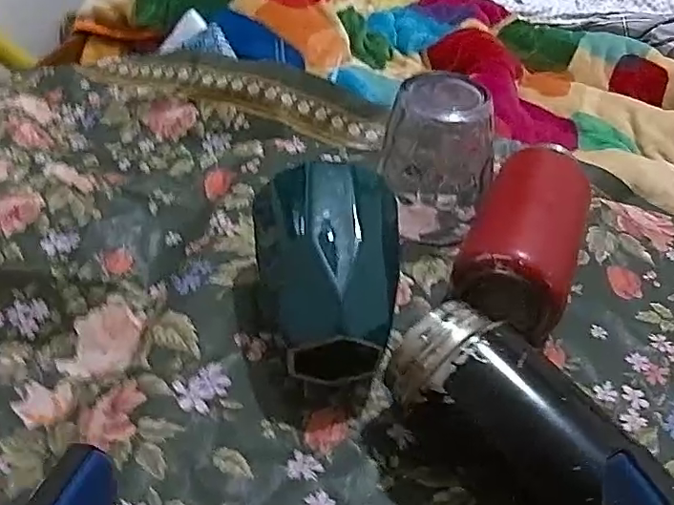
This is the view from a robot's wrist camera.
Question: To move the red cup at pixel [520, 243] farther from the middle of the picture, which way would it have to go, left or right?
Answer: Right.

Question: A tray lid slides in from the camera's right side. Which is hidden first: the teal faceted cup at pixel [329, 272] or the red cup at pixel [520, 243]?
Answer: The red cup.

